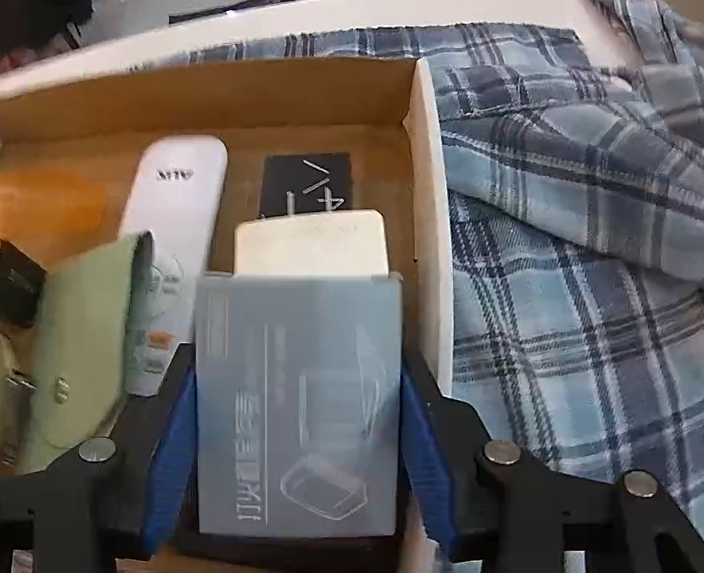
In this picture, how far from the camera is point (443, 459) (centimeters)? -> Its depth is about 8.5 cm.
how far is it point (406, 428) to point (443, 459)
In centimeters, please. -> Approximately 2.1 cm.
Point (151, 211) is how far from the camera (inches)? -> Point (151, 211) sits about 7.2 in away.
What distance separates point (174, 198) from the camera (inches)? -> Point (174, 198) sits about 7.2 in away.
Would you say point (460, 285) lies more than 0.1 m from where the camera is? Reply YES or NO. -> YES
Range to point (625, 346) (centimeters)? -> The depth is 16.8 cm.
